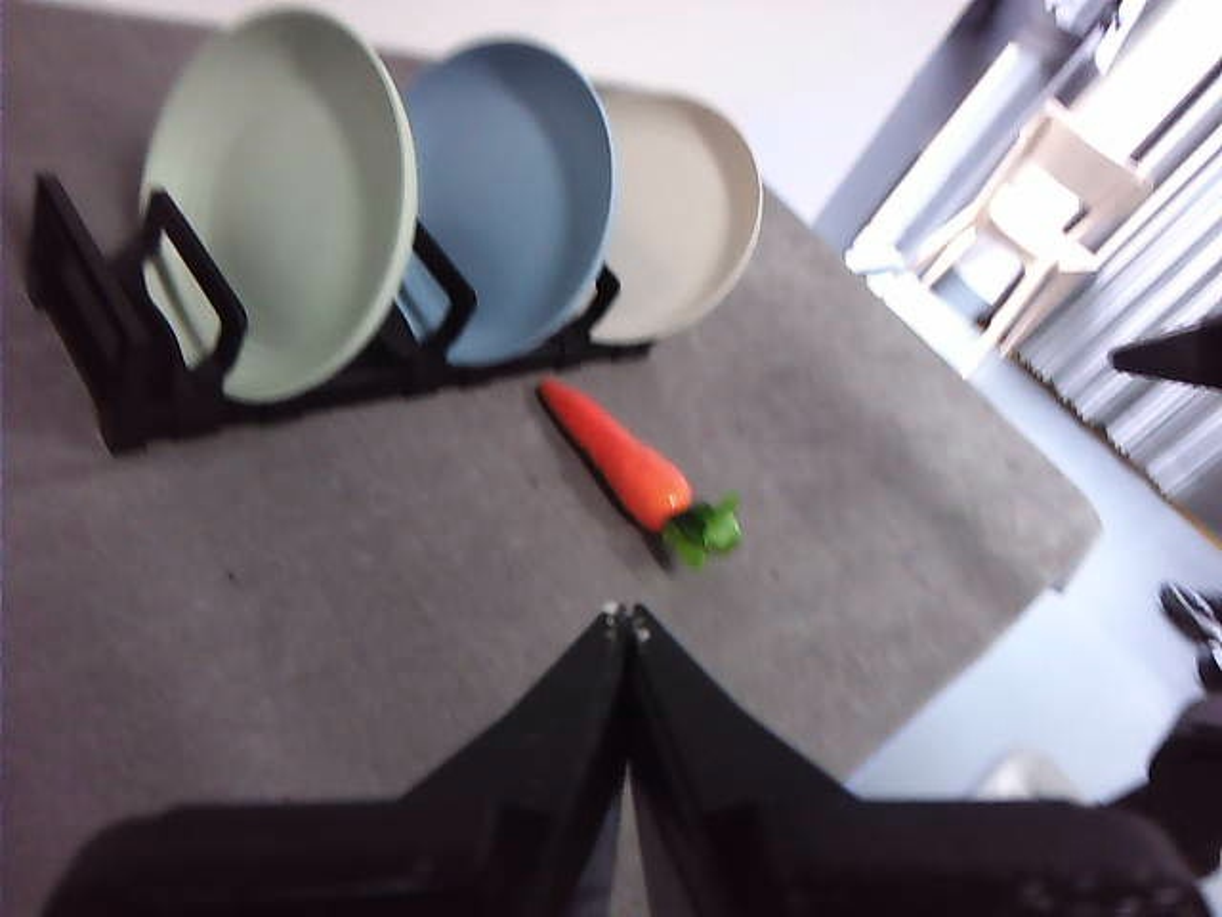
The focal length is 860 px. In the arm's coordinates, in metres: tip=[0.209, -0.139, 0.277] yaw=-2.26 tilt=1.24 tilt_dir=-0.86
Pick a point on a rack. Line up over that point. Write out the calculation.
Rack: at (436, 352)
Where the gripper would land: below the image
Gap right in the image ≈ -0.019 m
Gap up in the image ≈ 0.367 m
Image right, in the arm's axes = (cos(yaw), sin(yaw)) = (cos(-2.26), sin(-2.26)) = (-0.636, -0.772)
Image up, in the arm's axes = (-sin(yaw), cos(yaw)) = (0.772, -0.636)
Move = gap right × image right + gap up × image up = -0.019 × (-0.636, -0.772) + 0.367 × (0.772, -0.636) = (0.295, -0.219) m
Target = tip + move = (0.209, -0.139) + (0.295, -0.219) = (0.504, -0.358) m
Length of the move = √(0.295² + (-0.219)²) = 0.367 m
Lined up already (within 0.02 m)? 0.367 ≥ 0.02, so no
